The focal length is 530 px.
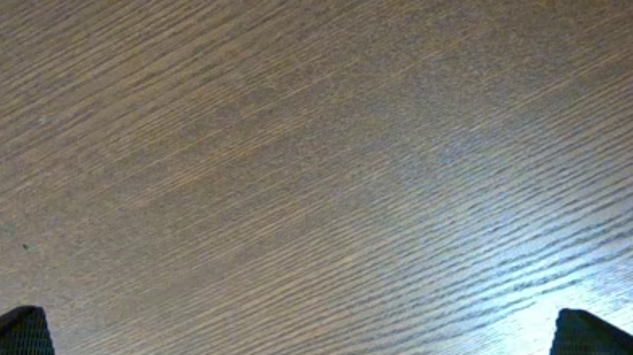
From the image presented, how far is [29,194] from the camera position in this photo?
0.819 ft

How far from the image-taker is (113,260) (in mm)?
259

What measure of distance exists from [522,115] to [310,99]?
98mm

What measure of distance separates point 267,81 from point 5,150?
0.427ft

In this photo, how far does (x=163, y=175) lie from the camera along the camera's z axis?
249mm

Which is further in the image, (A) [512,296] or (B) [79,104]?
(A) [512,296]

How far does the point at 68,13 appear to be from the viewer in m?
0.229

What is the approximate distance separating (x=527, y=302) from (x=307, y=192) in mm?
122

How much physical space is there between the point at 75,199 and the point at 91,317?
62 mm

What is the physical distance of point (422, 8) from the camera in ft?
0.761

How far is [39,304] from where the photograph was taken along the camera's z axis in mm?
263

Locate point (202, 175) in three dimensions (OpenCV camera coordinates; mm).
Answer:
(-54, -1, 249)

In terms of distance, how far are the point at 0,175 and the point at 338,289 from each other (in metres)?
0.174

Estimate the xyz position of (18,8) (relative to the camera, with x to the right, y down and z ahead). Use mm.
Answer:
(-136, -77, 228)

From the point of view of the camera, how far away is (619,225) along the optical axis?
0.258 metres

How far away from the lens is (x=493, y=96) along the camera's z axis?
242mm

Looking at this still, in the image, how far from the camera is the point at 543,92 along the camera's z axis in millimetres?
242

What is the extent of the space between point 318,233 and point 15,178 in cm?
14.9

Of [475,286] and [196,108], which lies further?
[475,286]

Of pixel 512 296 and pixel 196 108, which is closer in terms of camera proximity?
pixel 196 108

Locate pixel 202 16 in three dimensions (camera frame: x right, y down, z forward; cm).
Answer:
(-5.2, -7.3, 23.1)
